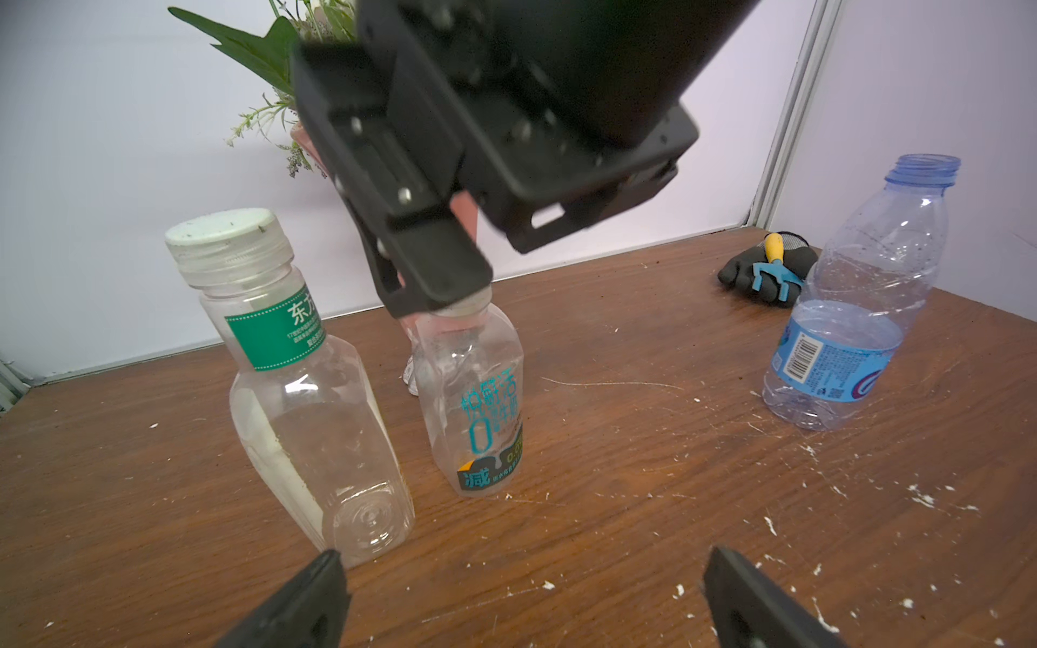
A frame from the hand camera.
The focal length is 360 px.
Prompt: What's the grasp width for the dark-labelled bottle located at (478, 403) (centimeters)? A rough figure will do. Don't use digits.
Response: seven centimetres

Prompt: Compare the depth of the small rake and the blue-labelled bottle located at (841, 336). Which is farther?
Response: the small rake

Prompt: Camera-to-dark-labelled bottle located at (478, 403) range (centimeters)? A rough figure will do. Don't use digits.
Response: twenty-three centimetres

